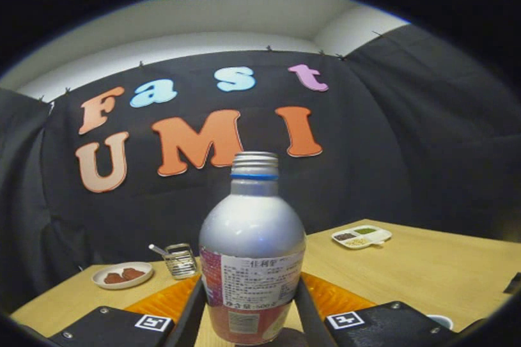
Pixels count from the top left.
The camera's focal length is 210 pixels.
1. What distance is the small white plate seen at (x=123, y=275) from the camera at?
Maybe 60 cm.
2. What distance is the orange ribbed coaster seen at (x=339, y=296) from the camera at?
Maybe 10 cm.
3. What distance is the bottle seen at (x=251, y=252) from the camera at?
Maybe 10 cm.
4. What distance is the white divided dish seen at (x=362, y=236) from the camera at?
Maybe 60 cm.
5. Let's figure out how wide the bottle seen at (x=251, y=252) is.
6 cm
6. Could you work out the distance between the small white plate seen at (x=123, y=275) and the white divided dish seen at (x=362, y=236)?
approx 82 cm
